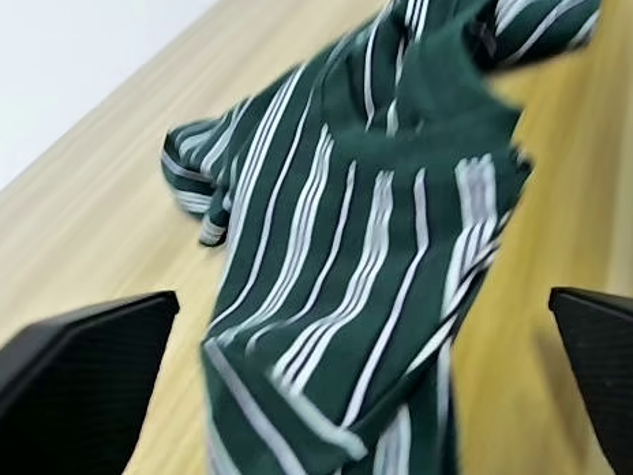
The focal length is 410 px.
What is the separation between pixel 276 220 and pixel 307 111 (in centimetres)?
6.9

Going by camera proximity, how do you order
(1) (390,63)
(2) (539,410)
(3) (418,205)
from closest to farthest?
(2) (539,410), (3) (418,205), (1) (390,63)

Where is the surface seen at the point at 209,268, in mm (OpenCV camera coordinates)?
(-54, 16, 211)

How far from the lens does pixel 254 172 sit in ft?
0.709

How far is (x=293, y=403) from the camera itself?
0.116 m

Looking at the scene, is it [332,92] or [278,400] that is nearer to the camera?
[278,400]

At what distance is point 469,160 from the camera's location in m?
0.159

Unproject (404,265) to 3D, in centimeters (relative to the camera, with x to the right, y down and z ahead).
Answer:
(3.1, 1.0, 14.2)

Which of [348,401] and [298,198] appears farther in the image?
[298,198]

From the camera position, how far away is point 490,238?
0.138 meters

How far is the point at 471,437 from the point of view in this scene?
0.334 feet

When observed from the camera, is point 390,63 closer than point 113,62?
Yes

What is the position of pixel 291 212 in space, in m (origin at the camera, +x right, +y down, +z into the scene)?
(-0.011, -0.011, 0.190)

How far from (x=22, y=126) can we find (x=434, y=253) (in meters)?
0.591

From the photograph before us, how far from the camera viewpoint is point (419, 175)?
165mm

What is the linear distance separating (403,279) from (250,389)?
62 millimetres

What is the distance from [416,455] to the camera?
0.100 meters

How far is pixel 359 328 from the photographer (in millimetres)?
126

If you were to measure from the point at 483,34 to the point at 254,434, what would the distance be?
21.7cm

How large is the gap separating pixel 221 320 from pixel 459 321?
9.5cm

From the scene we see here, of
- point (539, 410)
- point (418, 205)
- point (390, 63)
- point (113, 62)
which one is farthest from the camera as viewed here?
point (113, 62)

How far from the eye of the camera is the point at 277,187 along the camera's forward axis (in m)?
0.203

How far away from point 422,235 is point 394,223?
1.4 cm
